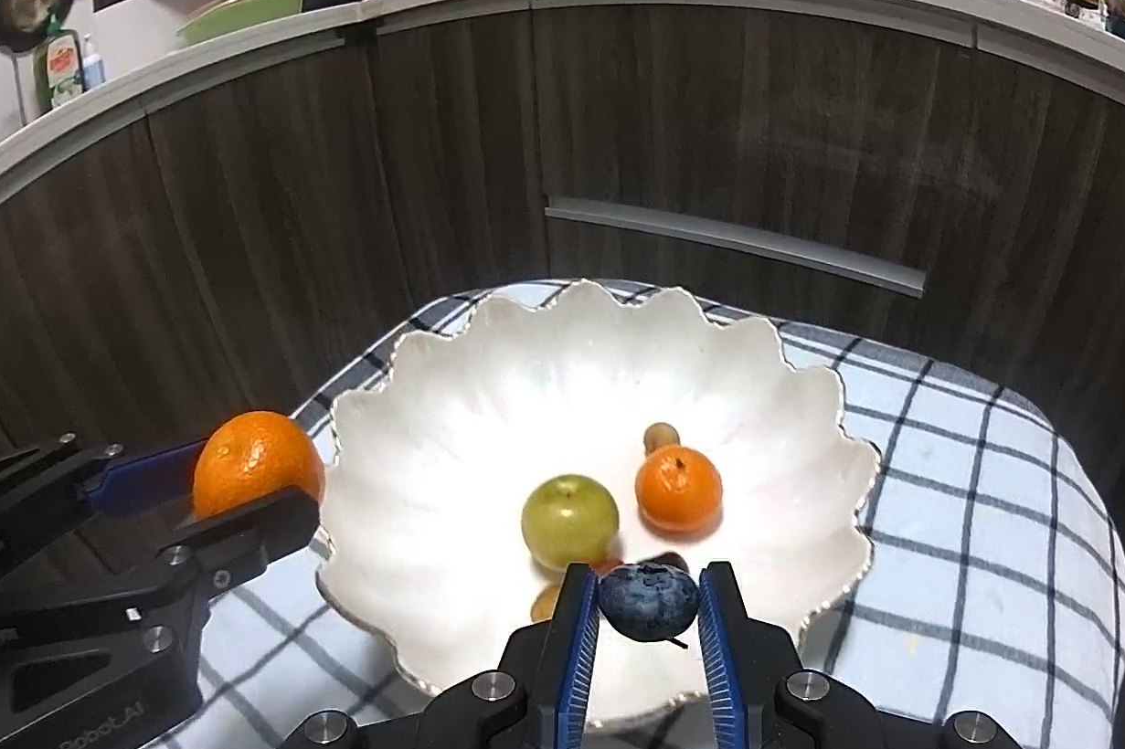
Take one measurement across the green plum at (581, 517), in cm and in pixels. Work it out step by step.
Physical size ~ 4.6 cm
Opposite edges: (522, 533), (616, 509)
Apparent size = sqrt((616 - 522)**2 + (533 - 509)**2) = 97 px
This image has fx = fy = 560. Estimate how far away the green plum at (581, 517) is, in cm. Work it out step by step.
Distance = focal length * physical size / apparent size = 560 * 4.6 / 97 = 26.6 cm
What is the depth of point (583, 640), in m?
0.09
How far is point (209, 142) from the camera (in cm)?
56.6
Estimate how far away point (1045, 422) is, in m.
0.36
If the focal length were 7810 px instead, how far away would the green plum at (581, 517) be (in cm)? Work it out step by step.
Distance = focal length * physical size / apparent size = 7810 * 4.6 / 97 = 370.4 cm
